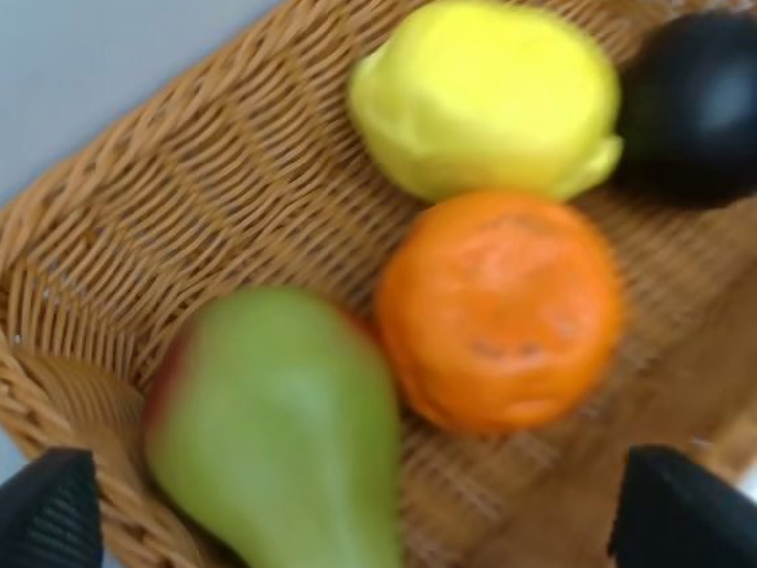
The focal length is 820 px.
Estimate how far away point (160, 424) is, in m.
0.212
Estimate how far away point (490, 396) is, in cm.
21.5
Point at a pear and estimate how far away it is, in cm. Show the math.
Position in the image: (272, 428)
Edge pixels: (144, 445), (398, 438)
Size in pixels = √((398 − 144)² + (445 − 438)²) = 254 px
Actual size ≈ 6.7 cm
Depth = focal length × actual size ÷ size in pixels = 820 × 6.7 ÷ 254 = 21.6 cm
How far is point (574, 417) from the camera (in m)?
0.259
